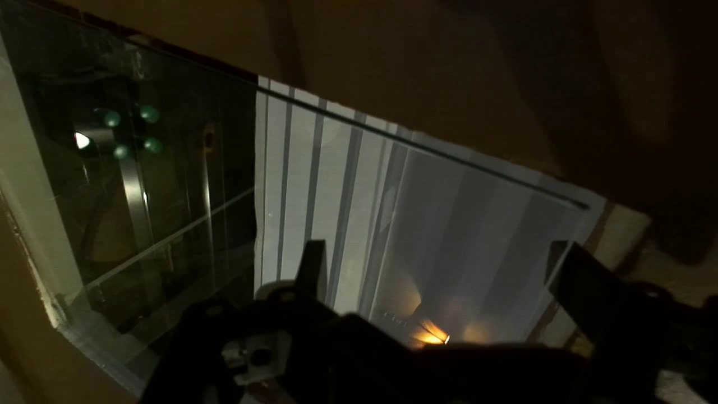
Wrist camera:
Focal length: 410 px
### Please tell me the depth of the point at column 80, row 151 as seen from the camera. (in millimeters)
418mm

### Compared with the point at column 529, row 179, is the point at column 437, row 242 closer to the camera? True or false?
false

### What depth would a depth sensor at the camera report for the point at column 433, row 194? (in millimeters)
322mm

### what is the distance from camera to the point at column 250, row 119 minus the distance to the point at column 489, row 207
(in millimeters)
80mm

